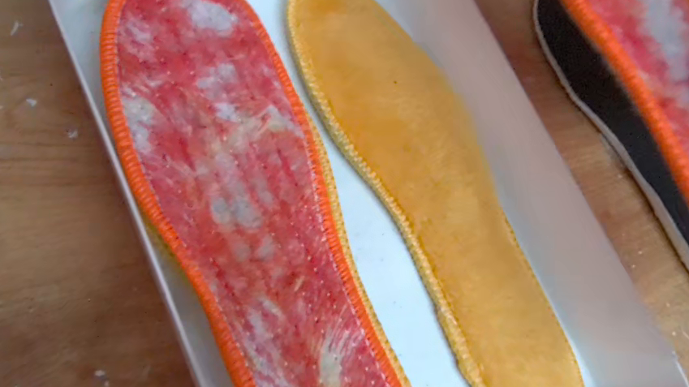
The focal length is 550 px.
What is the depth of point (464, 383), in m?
0.232
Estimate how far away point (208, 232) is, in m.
0.188
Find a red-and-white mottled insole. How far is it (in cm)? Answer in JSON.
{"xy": [220, 152], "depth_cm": 20.1}
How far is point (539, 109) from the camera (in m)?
0.323
